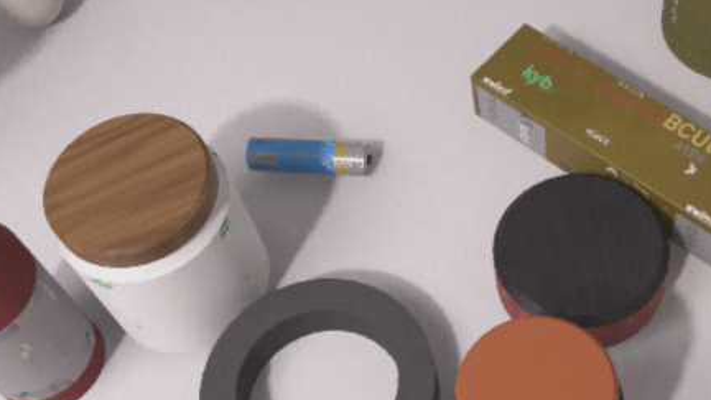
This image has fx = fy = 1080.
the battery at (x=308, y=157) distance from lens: 0.582 m.
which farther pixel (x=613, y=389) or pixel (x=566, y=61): Pixel (x=566, y=61).
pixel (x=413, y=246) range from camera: 0.561 m.
